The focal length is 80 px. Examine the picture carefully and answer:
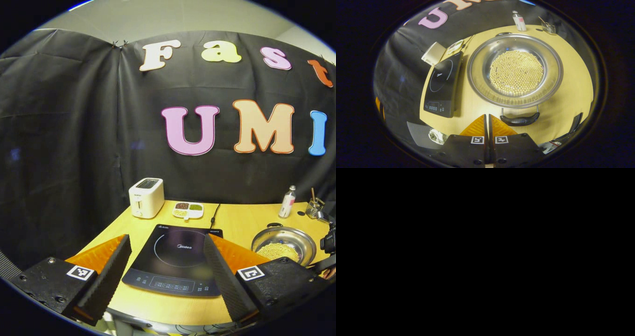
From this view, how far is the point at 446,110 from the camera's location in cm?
23.3

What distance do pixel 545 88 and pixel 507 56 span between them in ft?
0.625

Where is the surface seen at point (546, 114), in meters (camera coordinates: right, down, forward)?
(0.172, 0.092, 0.148)

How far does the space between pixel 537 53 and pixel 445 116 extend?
427mm

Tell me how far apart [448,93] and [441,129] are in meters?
0.250

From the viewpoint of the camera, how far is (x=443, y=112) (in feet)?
0.776

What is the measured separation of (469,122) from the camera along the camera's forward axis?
24.0 cm

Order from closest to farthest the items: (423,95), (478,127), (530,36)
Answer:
(478,127) → (530,36) → (423,95)

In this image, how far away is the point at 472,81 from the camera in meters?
0.208

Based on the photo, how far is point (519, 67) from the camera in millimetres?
231

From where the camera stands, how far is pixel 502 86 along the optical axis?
231 mm

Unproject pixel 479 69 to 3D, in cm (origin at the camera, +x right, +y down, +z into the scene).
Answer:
(-2.0, -6.4, 25.5)

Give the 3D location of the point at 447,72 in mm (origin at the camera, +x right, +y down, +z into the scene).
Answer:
(-181, -73, 318)

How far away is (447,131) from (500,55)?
1.504ft

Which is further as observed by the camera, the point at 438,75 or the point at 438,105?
the point at 438,75

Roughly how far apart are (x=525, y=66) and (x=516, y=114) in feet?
0.588

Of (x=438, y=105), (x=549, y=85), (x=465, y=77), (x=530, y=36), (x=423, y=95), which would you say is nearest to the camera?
(x=549, y=85)

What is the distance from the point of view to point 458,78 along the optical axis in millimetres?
347

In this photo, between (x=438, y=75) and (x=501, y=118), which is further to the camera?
(x=438, y=75)

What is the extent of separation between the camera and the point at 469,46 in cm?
43.6

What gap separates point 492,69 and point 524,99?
0.543 feet

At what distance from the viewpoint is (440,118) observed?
310 millimetres

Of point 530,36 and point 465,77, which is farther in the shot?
point 465,77
